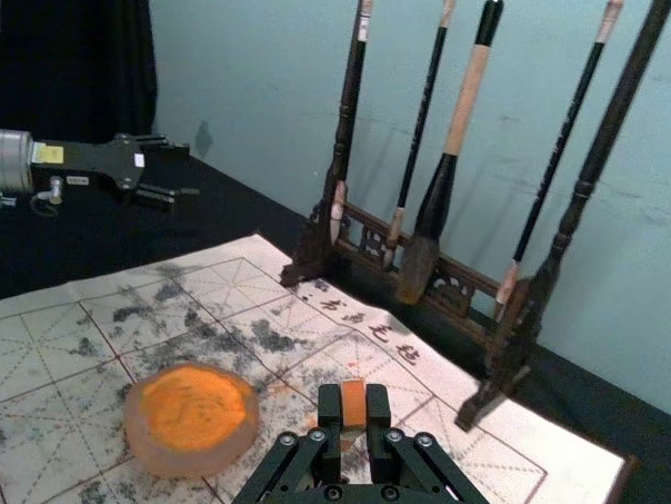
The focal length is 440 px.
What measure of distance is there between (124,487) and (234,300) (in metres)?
0.22

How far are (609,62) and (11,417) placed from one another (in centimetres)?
55.5

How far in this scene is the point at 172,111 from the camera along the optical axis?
0.93 metres

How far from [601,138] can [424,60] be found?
277mm

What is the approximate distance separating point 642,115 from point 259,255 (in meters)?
0.43

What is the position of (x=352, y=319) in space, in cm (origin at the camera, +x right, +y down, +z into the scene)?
(1.8, 7.2, 46.1)

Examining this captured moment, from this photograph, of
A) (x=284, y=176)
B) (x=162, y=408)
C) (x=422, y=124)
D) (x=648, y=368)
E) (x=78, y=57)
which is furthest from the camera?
(x=78, y=57)

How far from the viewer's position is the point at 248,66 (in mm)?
725

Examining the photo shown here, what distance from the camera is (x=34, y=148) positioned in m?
0.40

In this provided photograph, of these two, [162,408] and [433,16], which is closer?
[162,408]

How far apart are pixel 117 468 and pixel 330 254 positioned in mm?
306

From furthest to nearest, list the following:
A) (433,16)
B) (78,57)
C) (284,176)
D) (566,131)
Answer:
(78,57), (284,176), (433,16), (566,131)

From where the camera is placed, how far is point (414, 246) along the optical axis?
0.38 m

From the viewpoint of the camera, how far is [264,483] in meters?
0.11

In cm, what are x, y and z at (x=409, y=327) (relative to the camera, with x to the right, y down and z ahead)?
(7.8, 8.0, 46.4)

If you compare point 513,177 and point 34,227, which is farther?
point 34,227

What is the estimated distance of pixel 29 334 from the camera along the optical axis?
0.38 metres

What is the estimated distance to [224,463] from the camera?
0.29 meters

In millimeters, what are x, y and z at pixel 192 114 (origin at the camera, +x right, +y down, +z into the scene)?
(-287, -277, 878)

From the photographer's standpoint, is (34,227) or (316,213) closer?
(316,213)

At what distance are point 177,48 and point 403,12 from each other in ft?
1.79

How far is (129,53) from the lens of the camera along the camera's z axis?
878mm

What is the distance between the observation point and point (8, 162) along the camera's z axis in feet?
1.24
